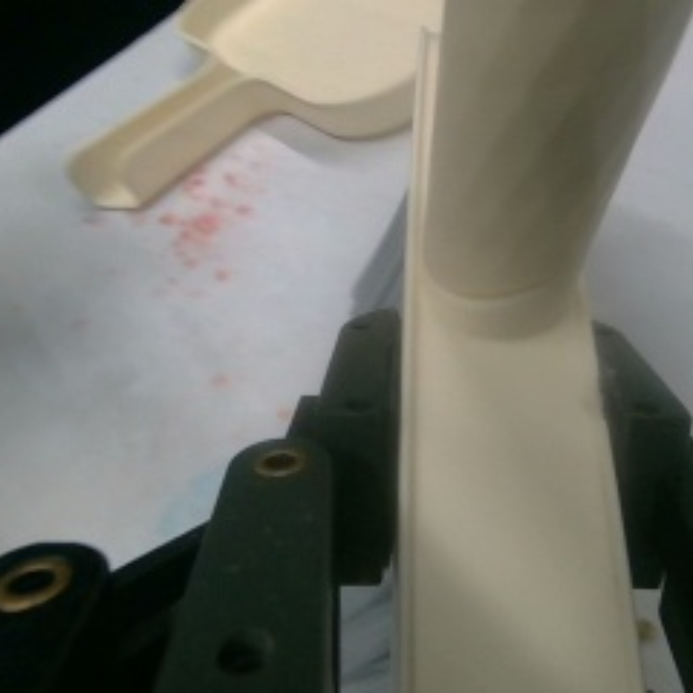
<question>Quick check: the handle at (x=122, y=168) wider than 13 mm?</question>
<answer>Yes</answer>
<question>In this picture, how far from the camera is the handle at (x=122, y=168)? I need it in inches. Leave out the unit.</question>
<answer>9.8</answer>
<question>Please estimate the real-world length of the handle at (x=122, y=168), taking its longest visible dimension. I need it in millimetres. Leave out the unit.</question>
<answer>82</answer>
